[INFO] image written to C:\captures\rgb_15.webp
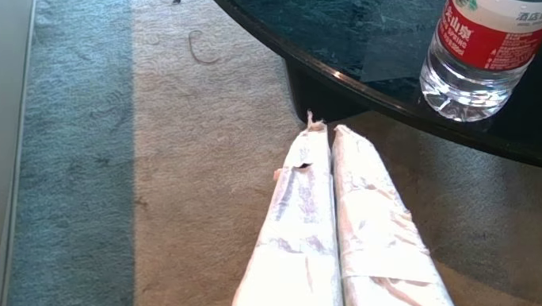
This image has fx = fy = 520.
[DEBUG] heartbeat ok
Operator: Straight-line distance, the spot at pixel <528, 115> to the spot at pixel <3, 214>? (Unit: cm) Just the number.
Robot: 57.4
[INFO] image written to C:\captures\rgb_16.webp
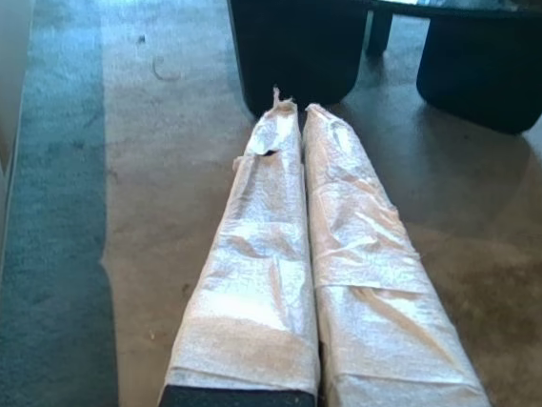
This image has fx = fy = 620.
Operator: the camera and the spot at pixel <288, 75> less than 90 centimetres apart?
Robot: No
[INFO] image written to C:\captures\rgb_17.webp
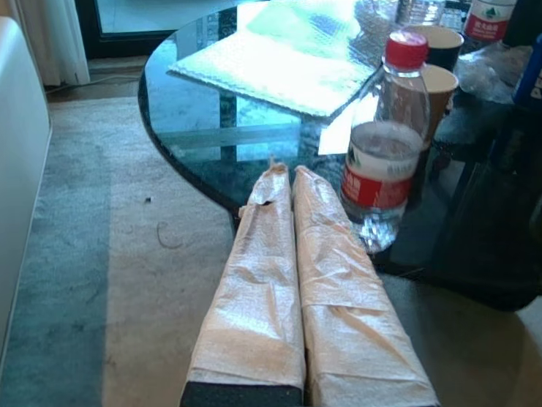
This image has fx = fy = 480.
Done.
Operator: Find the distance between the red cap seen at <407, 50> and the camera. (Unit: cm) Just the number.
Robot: 37.8
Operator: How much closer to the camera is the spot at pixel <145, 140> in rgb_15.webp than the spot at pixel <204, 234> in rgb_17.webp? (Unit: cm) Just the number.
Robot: 22.3
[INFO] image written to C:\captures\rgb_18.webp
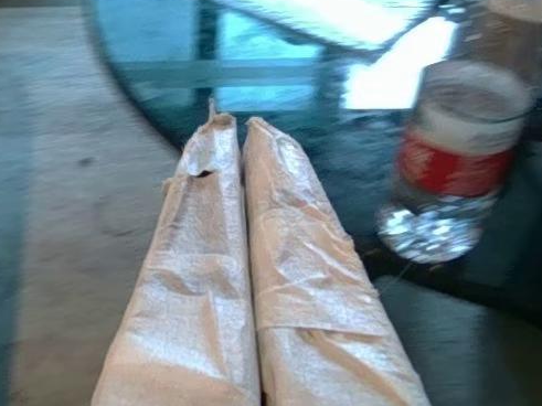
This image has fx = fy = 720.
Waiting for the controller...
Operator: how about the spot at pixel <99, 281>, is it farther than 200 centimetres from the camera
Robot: No
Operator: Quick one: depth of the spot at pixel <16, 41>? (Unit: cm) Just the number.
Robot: 148.5
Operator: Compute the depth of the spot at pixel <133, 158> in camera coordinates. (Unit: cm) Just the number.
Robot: 122.9
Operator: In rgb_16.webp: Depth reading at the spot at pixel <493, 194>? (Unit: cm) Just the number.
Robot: 113.6
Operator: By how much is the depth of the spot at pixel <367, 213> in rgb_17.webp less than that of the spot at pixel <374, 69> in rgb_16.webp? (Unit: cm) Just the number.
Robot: 94.2
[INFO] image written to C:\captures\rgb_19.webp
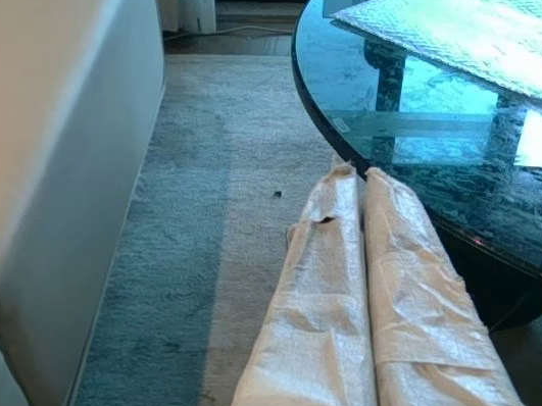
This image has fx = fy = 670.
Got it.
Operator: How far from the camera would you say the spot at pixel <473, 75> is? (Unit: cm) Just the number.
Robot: 73.1
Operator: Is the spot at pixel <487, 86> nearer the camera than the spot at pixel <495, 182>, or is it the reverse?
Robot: spot at pixel <495, 182>
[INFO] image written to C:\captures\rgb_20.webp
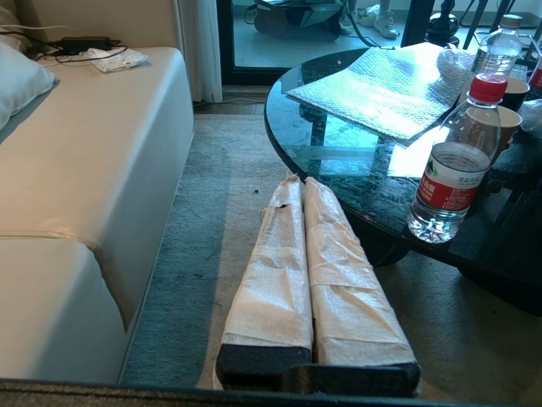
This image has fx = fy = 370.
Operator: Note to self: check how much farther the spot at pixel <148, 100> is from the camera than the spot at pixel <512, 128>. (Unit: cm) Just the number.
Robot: 25.0
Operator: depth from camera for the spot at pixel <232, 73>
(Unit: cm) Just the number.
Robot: 198.3
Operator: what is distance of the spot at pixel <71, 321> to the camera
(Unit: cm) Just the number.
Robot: 44.1
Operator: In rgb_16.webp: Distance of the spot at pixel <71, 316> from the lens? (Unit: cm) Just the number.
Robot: 91.2
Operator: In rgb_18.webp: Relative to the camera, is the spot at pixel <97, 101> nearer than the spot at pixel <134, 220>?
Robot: No
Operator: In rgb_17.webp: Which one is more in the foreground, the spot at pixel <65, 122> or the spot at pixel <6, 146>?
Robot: spot at pixel <6, 146>
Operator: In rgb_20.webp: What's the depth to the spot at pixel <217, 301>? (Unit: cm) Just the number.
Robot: 92.3
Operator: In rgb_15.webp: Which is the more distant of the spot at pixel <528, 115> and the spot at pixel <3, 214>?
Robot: spot at pixel <3, 214>
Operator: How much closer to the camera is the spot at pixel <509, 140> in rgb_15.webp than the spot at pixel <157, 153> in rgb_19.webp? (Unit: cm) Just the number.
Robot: 101.4
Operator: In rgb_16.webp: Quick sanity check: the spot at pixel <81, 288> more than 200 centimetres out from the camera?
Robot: No
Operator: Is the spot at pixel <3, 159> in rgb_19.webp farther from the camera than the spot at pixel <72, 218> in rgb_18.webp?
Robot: No
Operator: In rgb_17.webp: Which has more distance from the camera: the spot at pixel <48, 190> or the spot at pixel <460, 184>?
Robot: spot at pixel <48, 190>
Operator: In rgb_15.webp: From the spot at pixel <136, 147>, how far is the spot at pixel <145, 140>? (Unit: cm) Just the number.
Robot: 2.1
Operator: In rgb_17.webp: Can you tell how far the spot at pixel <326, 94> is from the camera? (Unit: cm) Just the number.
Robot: 75.8
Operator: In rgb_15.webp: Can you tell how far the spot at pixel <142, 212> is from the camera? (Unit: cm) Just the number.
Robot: 82.9
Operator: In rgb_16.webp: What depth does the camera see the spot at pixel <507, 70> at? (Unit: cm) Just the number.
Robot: 117.0
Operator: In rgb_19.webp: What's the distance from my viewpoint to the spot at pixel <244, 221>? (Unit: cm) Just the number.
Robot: 121.2
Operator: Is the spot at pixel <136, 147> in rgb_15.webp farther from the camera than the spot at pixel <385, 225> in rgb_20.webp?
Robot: Yes
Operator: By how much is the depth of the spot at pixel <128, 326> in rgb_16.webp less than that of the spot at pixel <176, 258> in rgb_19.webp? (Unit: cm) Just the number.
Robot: 22.7
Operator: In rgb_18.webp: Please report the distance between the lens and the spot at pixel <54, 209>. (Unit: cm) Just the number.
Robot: 110.8
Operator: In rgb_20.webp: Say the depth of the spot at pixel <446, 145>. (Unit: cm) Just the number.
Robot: 41.7
